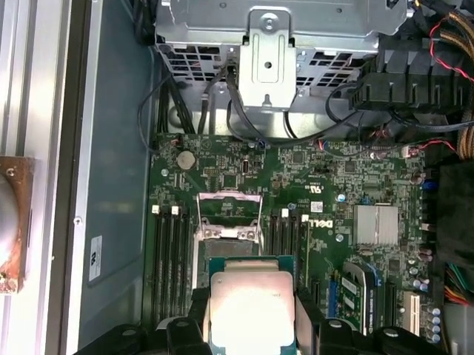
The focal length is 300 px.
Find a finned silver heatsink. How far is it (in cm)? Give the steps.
Pixel: (375, 224)
Edges: (354, 225), (398, 225)
Size in the image = 398 - 354 = 44 px
Physical size: about 4.6 cm
Depth = focal length * physical size / size in the image = 300 * 4.6 / 44 = 31.4 cm
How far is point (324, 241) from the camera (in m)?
0.320
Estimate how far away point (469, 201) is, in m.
0.258
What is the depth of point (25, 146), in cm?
35.0
